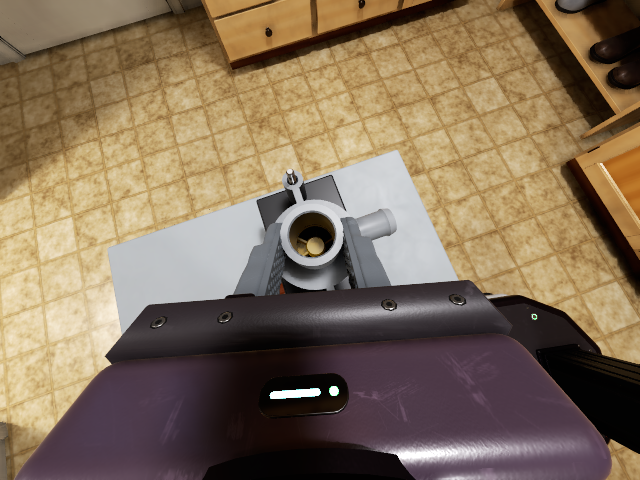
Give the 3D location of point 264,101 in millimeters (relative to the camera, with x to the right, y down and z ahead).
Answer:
(-293, -731, 1211)

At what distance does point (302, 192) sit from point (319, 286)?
8.2 centimetres

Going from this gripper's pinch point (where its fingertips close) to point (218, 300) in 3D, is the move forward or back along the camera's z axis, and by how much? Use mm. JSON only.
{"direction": "back", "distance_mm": 86}

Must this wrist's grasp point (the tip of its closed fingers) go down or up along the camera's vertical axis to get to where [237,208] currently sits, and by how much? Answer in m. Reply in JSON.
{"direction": "up", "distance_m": 0.035}

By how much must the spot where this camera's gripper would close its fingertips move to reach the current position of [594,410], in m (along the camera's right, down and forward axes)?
(0.698, 0.436, 0.416)

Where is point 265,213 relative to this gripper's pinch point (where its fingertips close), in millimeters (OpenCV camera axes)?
(-48, -20, 58)

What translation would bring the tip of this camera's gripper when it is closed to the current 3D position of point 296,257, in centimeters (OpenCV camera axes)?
(-1.0, 1.6, -2.3)

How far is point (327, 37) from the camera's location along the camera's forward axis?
1.261 meters

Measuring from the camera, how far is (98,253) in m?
1.072

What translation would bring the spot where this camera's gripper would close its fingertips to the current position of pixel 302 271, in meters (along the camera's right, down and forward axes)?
(-0.008, 0.029, 0.008)

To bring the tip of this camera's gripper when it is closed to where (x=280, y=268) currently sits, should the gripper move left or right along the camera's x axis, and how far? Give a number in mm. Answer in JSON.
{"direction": "left", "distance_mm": 18}

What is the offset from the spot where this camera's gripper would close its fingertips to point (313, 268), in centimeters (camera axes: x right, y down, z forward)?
(0.0, 2.6, -0.2)

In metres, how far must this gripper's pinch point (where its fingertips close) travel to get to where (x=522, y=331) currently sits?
0.903

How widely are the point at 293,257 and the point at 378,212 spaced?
8.6 cm

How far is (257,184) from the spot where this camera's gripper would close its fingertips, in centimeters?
103.8

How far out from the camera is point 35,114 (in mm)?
1227

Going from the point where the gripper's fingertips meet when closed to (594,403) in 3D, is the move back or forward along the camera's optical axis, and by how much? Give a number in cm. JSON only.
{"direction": "forward", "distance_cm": 41.3}

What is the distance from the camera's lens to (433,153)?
1132 mm

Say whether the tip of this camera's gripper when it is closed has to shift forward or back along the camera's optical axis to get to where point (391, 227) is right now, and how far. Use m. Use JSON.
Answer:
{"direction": "forward", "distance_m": 0.019}

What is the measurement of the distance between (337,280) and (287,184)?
3.37 inches
